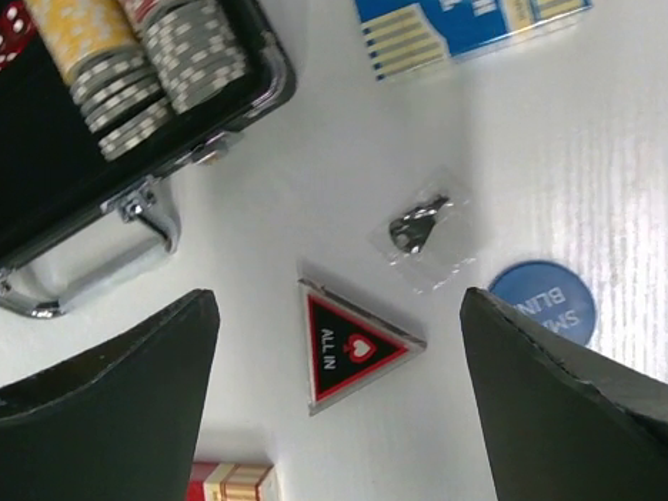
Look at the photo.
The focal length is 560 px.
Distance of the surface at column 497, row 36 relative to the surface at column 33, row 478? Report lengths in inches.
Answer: Roughly 9 inches.
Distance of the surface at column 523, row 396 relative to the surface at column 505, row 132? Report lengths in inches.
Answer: Roughly 7 inches.
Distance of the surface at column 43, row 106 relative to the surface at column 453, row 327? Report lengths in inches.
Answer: Roughly 10 inches.
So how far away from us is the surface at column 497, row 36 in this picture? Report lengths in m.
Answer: Roughly 0.22 meters.
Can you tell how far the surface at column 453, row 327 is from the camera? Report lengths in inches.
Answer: Roughly 11 inches.
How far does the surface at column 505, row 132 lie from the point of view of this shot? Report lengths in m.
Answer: Roughly 0.25 meters.
